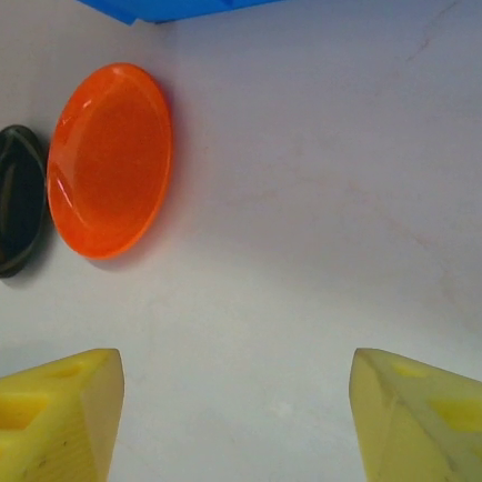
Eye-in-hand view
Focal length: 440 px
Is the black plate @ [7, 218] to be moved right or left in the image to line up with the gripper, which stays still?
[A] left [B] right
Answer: B
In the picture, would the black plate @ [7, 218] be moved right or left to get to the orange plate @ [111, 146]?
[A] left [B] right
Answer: B
